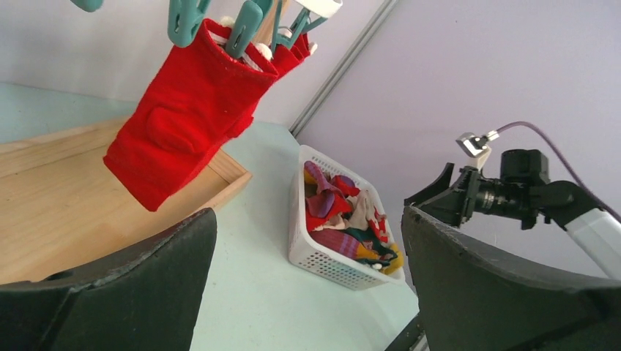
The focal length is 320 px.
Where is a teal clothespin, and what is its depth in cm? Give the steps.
Pixel: (251, 18)
Edges: (236, 19), (256, 31)
Apparent size = sqrt((256 - 236)^2 + (31 - 19)^2) = 23 px
True size: about 1.6 cm
Distance from the camera = focal length * true size / apparent size = 320 * 1.6 / 23 = 22.3 cm
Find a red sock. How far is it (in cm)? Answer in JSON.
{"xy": [206, 87], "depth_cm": 25.2}
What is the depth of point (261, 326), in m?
0.495
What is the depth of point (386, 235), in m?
0.719
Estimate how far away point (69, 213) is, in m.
0.432
